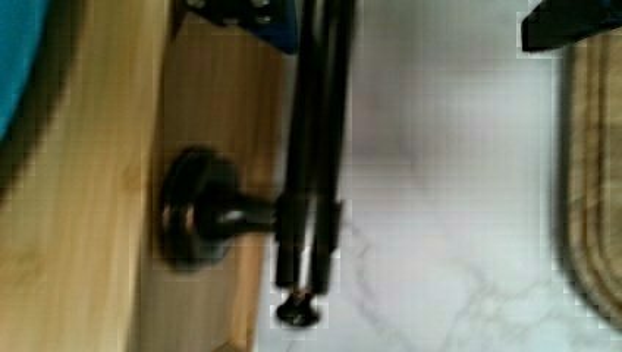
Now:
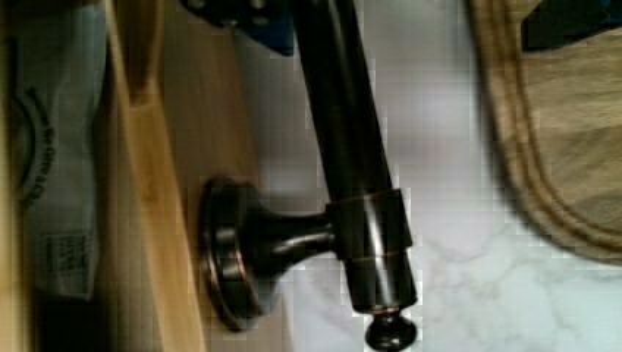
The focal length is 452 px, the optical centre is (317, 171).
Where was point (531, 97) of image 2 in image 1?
[607, 169]
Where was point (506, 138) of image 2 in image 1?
[575, 200]
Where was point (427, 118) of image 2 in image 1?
[505, 160]
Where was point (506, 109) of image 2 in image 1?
[581, 173]
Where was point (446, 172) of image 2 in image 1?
[509, 214]
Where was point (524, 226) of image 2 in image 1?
[570, 285]
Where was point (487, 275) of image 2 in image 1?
[520, 317]
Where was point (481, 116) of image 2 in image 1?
[557, 173]
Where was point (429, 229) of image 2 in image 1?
[477, 260]
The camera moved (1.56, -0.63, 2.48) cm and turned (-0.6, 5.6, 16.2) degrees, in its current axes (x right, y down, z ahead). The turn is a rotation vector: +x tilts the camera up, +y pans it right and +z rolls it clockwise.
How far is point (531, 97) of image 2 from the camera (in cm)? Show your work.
In image 1: (607, 169)
Lens distortion: small
Corrected for the turn = (607, 169) rotated by (0.6, -5.6, -16.2) degrees = (537, 94)
Shift in x = 537 - 531 = 6 px, too small to triangulate
Estimated depth: about 20.8 cm
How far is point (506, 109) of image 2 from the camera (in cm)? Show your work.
In image 1: (581, 173)
Lens distortion: small
Corrected for the turn = (581, 173) rotated by (0.6, -5.6, -16.2) degrees = (516, 104)
Shift in x = 516 - 506 = 10 px
Pixels from centre = 516 - 317 = 199 px
Depth = (focal length * move right - pixels from centre * move ahead) / shift = (452 * 1.56 - 199 * 2.48) / 10 = (705.12 - 493.52) / 10 = 211.6 / 10 = 21.2 cm
